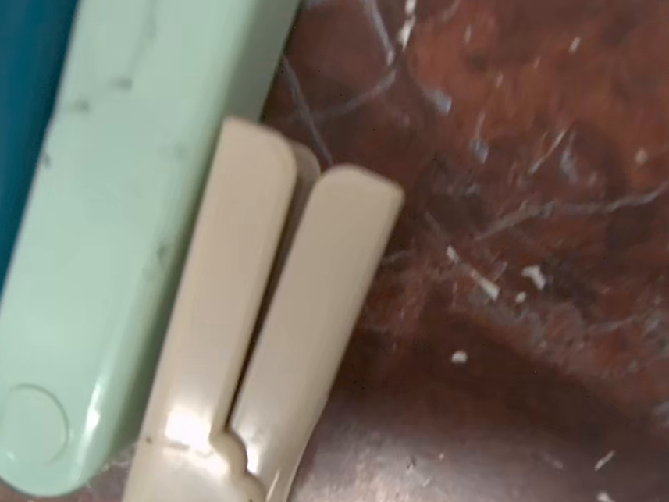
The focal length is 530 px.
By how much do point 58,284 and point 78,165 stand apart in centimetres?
2.3

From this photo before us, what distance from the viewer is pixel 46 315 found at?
0.11 meters

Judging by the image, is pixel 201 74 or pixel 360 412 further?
pixel 360 412

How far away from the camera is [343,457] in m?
0.13

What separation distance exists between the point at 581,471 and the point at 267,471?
7.5 cm

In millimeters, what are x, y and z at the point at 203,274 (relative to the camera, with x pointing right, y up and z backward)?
(-26, -5, -108)

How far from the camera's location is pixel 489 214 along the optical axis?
12.0 cm

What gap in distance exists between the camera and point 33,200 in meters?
0.11

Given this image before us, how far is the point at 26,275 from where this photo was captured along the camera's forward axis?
0.377 feet

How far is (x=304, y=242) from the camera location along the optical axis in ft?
0.35

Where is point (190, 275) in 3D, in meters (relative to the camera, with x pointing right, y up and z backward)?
(-0.028, -0.005, -0.109)

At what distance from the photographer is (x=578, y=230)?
0.383 ft

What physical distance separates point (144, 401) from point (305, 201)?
5.4cm

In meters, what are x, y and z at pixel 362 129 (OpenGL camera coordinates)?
(0.007, 0.026, -0.125)

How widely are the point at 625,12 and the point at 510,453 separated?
0.10 m

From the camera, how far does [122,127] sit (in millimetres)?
109

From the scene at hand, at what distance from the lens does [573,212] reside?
4.60 inches

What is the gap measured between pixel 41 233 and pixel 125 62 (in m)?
0.04

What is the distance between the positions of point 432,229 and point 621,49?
0.06 m
